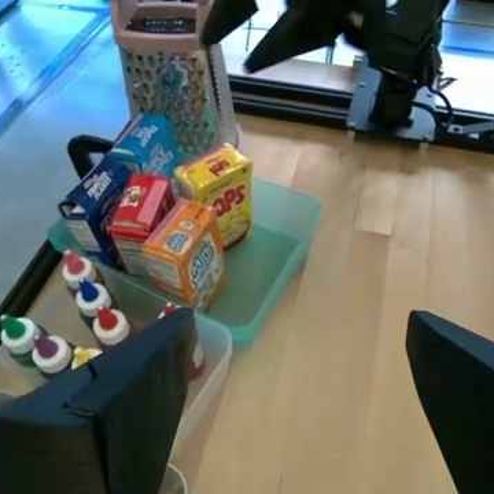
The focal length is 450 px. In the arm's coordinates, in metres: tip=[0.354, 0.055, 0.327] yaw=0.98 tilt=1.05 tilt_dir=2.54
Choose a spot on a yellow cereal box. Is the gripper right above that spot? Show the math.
Yellow cereal box: at (213, 177)
Going straight down, the gripper lands: below the picture
Gap right in the picture ≈ -0.053 m
Gap up in the picture ≈ 0.287 m
Picture right, in the arm's axes = (cos(yaw), sin(yaw)) = (cos(0.98), sin(0.98)) = (0.557, 0.830)
Picture up, in the arm's axes = (-sin(yaw), cos(yaw)) = (-0.830, 0.557)
Move = gap right · picture right + gap up · picture up = -0.053 · (0.557, 0.830) + 0.287 · (-0.830, 0.557) = (-0.268, 0.116) m
Goal = tip + move = (0.354, 0.055) + (-0.268, 0.116) = (0.086, 0.171) m
Length of the move = √((-0.268)² + 0.116²) = 0.292 m
Lined up (within 0.02 m)? 0.292 ≥ 0.02, so no
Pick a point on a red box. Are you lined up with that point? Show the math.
Red box: at (148, 199)
Going straight down, the gripper lands: below the picture
Gap right in the picture ≈ -0.112 m
Gap up in the picture ≈ 0.255 m
Picture right, in the arm's axes = (cos(yaw), sin(yaw)) = (cos(0.98), sin(0.98)) = (0.557, 0.830)
Picture up, in the arm's axes = (-sin(yaw), cos(yaw)) = (-0.830, 0.557)
Move = gap right · picture right + gap up · picture up = -0.112 · (0.557, 0.830) + 0.255 · (-0.830, 0.557) = (-0.274, 0.049) m
Goal = tip + move = (0.354, 0.055) + (-0.274, 0.049) = (0.080, 0.104) m
Length of the move = √((-0.274)² + 0.049²) = 0.278 m
Lined up (within 0.02 m)? 0.278 ≥ 0.02, so no
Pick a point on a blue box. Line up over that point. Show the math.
Blue box: at (146, 146)
Going straight down, the gripper lands: below the picture
Gap right in the picture ≈ -0.127 m
Gap up in the picture ≈ 0.334 m
Picture right, in the arm's axes = (cos(yaw), sin(yaw)) = (cos(0.98), sin(0.98)) = (0.557, 0.830)
Picture up, in the arm's axes = (-sin(yaw), cos(yaw)) = (-0.830, 0.557)
Move = gap right · picture right + gap up · picture up = -0.127 · (0.557, 0.830) + 0.334 · (-0.830, 0.557) = (-0.348, 0.081) m
Goal = tip + move = (0.354, 0.055) + (-0.348, 0.081) = (0.006, 0.136) m
Length of the move = √((-0.348)² + 0.081²) = 0.357 m
Already lined up (within 0.02 m)? 0.357 ≥ 0.02, so no
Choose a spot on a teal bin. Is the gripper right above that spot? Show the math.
Teal bin: at (264, 260)
Going straight down, the gripper lands: below the picture
Gap right in the picture ≈ -0.001 m
Gap up in the picture ≈ 0.279 m
Picture right, in the arm's axes = (cos(yaw), sin(yaw)) = (cos(0.98), sin(0.98)) = (0.557, 0.830)
Picture up, in the arm's axes = (-sin(yaw), cos(yaw)) = (-0.830, 0.557)
Move = gap right · picture right + gap up · picture up = -0.001 · (0.557, 0.830) + 0.279 · (-0.830, 0.557) = (-0.232, 0.155) m
Goal = tip + move = (0.354, 0.055) + (-0.232, 0.155) = (0.122, 0.210) m
Length of the move = √((-0.232)² + 0.155²) = 0.279 m
Lined up (within 0.02 m)? 0.279 ≥ 0.02, so no
